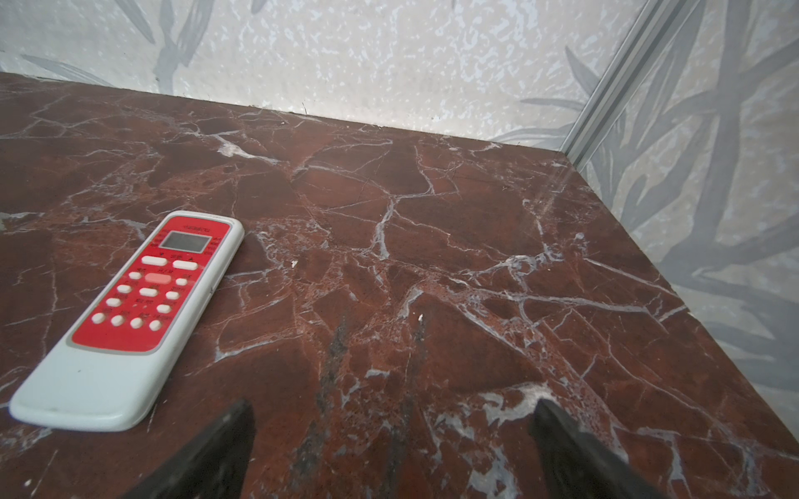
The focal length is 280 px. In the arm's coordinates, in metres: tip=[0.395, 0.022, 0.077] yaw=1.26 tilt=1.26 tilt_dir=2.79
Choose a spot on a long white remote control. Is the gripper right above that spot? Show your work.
Long white remote control: at (93, 387)
Spot straight below the gripper: (367, 460)
Error right in the picture ≈ -0.133 m
Error up in the picture ≈ 0.021 m
Picture right, in the arm's axes = (cos(yaw), sin(yaw)) = (cos(1.26), sin(1.26)) = (0.306, 0.952)
Picture up, in the arm's axes = (-sin(yaw), cos(yaw)) = (-0.952, 0.306)
Move = error right * picture right + error up * picture up = -0.133 * (0.306, 0.952) + 0.021 * (-0.952, 0.306) = (-0.061, -0.120) m
Target = tip + move = (0.395, 0.022) + (-0.061, -0.120) = (0.334, -0.098) m
Length of the move = sqrt((-0.061)^2 + (-0.120)^2) = 0.135 m
Lined up (within 0.02 m)? 0.135 >= 0.02, so no
